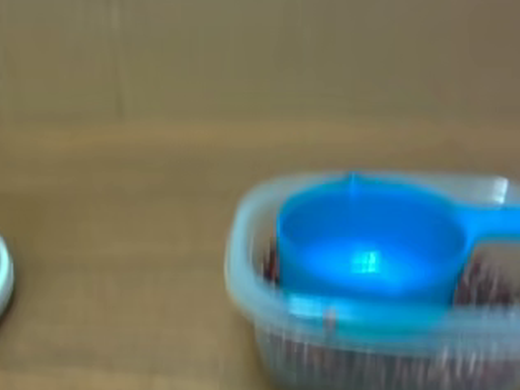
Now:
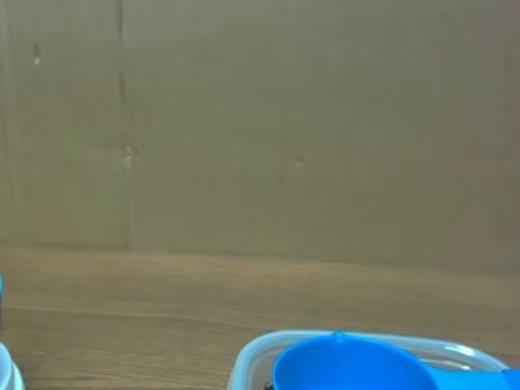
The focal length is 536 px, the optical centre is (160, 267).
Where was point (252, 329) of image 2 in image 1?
[257, 193]
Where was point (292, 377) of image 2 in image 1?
[299, 228]
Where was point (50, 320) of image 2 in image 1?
[39, 195]
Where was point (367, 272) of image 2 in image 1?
[384, 129]
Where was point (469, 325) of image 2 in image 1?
[496, 177]
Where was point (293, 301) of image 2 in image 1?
[302, 163]
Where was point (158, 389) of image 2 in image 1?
[156, 258]
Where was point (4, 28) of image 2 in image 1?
out of view
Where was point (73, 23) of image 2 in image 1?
out of view
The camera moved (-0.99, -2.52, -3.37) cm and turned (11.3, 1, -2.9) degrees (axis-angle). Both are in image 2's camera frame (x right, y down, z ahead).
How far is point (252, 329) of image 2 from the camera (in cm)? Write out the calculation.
Same point in image 1: (257, 193)
Lens distortion: small
Without the rotation = (257, 193) rotated by (-11.3, -1, 2.9) degrees = (248, 304)
Disparity in y = 304 - 329 = -25 px
Pixels from centre = 304 - 267 = 37 px
Depth = (focal length * move down - pixels from centre * move ahead) / disparity = (536 * (-2.52) - 37 * (-3.37)) / (-25) = (-1350.72 - (-124.69)) / (-25) = -1226.03 / (-25) = 49.0 cm
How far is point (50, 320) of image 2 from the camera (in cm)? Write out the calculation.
Same point in image 1: (39, 195)
Lens distortion: small
Without the rotation = (39, 195) rotated by (-11.3, -1, 2.9) degrees = (31, 295)
Disparity in y = 295 - 320 = -25 px
Pixels from centre = 295 - 267 = 28 px
Depth = (focal length * move down - pixels from centre * move ahead) / disparity = (536 * (-2.52) - 28 * (-3.37)) / (-25) = (-1350.72 - (-94.36)) / (-25) = -1256.36 / (-25) = 50.3 cm
